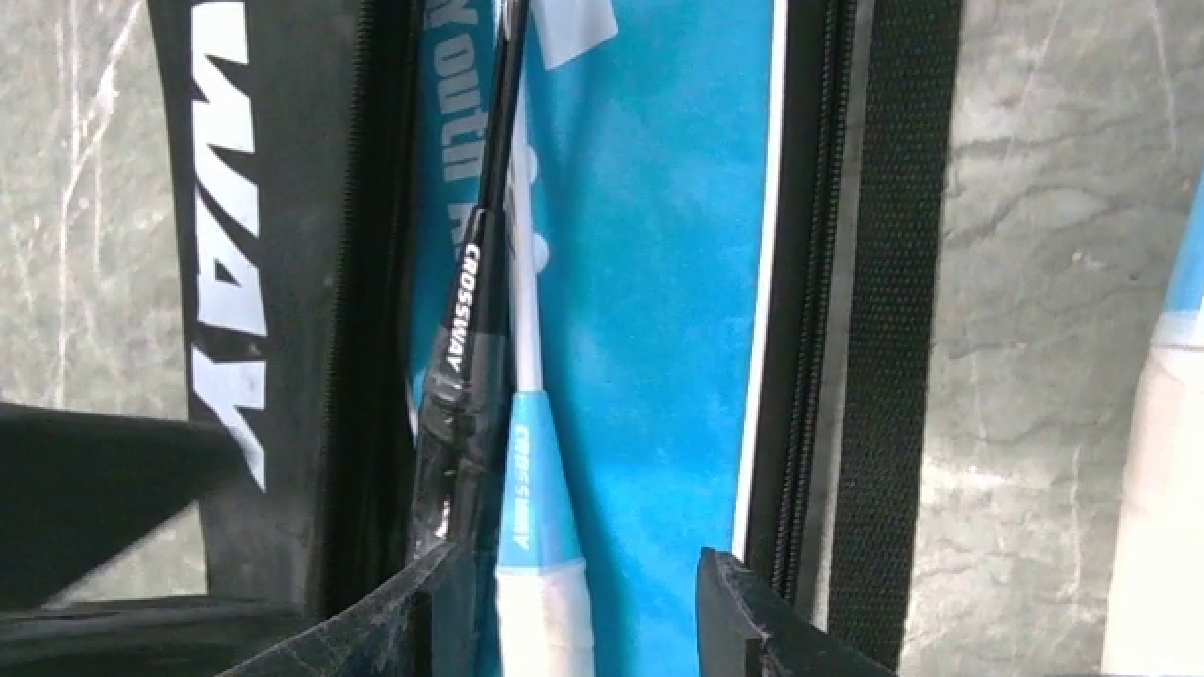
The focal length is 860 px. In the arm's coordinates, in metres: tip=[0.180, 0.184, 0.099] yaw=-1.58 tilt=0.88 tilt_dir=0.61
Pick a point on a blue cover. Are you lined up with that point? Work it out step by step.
Blue cover: pixel (652, 107)
Where the gripper would land if lowered straight down: (767, 488)
Gap right in the image: about -0.034 m
Gap up in the image: about 0.091 m
Image right, in the arm's axes = (cos(yaw), sin(yaw)) = (cos(-1.58), sin(-1.58)) = (-0.009, -1.000)
Image up, in the arm's axes = (-sin(yaw), cos(yaw)) = (1.000, -0.009)
Move = gap right * image right + gap up * image up = -0.034 * (-0.009, -1.000) + 0.091 * (1.000, -0.009) = (0.091, 0.033) m
New position = tip + move = (0.180, 0.184) + (0.091, 0.033) = (0.271, 0.217) m
Length of the move = sqrt(0.091^2 + 0.033^2) = 0.097 m
Lined up (within 0.02 m)? 0.097 >= 0.02, so no
